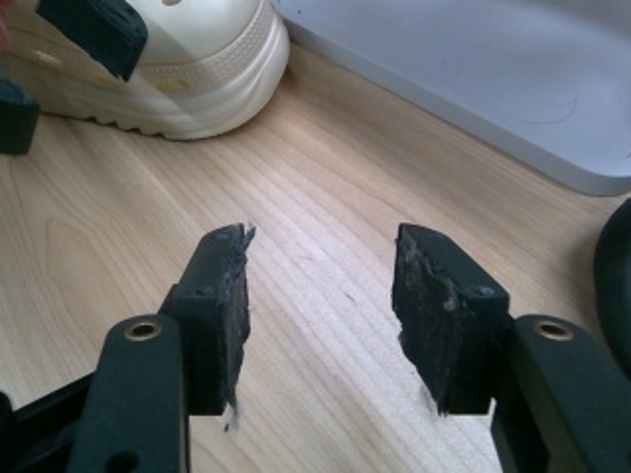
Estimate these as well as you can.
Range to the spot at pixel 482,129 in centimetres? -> 21.1 centimetres
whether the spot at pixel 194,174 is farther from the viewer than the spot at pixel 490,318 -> yep
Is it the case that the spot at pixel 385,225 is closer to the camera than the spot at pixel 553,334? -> nope
